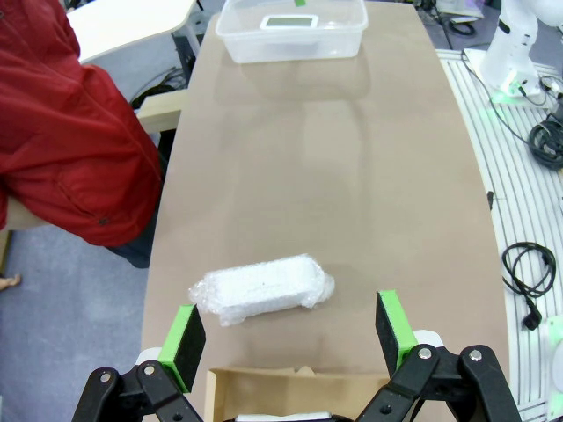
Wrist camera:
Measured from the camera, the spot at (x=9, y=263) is 164.9 cm away.
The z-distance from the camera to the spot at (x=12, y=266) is 163.5 cm.
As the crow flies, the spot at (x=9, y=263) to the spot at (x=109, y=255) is 100.2 cm.
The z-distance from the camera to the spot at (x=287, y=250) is 50.4 cm.
